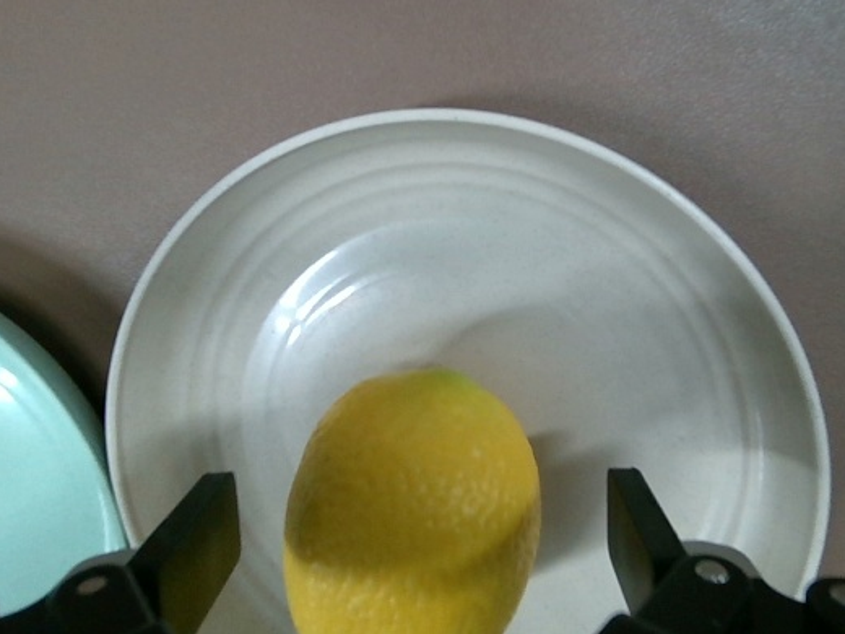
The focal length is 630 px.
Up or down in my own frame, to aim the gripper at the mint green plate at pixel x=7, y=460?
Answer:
In the gripper's own frame, the vertical direction toward the mint green plate at pixel x=7, y=460 is down.
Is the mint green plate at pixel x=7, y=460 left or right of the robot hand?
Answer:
It's left for the mint green plate at pixel x=7, y=460.
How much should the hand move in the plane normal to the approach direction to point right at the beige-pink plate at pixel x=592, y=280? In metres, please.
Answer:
The in-plane displacement from the gripper axis to the beige-pink plate at pixel x=592, y=280 amounts to 0.046 metres to the right and 0.050 metres up.
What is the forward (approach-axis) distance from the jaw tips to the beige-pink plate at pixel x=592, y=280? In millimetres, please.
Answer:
Looks like 15 millimetres.
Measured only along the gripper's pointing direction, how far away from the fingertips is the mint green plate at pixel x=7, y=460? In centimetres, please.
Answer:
The mint green plate at pixel x=7, y=460: 5.5 centimetres.
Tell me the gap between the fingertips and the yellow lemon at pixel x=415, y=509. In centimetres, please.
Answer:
About 3.3 centimetres straight-line.
